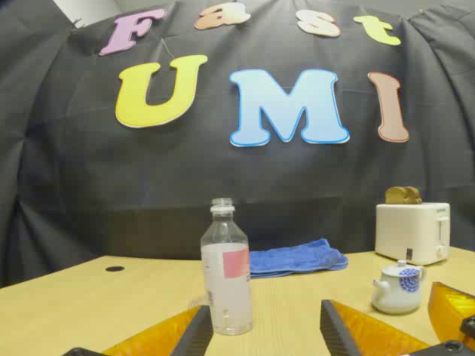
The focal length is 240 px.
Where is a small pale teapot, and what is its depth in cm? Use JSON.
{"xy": [397, 296], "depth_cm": 27.8}
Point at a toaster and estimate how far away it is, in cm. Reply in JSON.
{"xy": [411, 225], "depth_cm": 50.9}
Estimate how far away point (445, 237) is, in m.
0.465
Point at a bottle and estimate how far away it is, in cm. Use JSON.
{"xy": [223, 240], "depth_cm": 28.6}
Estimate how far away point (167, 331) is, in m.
0.100
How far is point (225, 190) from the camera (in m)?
0.698
